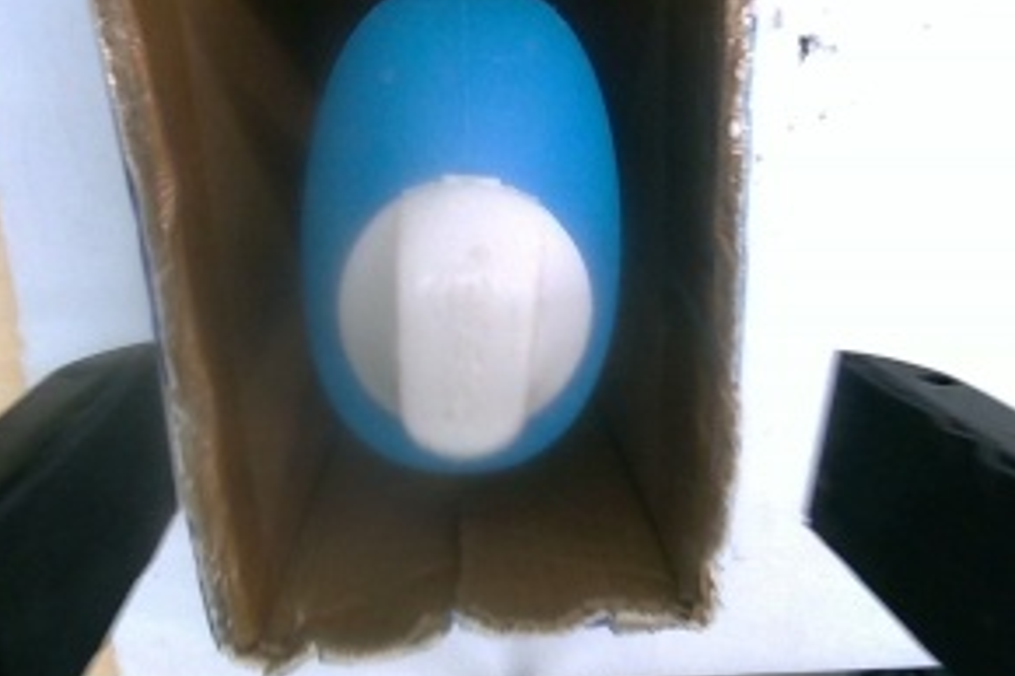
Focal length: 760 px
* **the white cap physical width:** 1.2 inches
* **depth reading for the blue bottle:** 4.0 inches
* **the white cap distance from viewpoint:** 3.6 inches
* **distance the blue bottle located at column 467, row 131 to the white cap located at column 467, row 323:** 1.1 inches
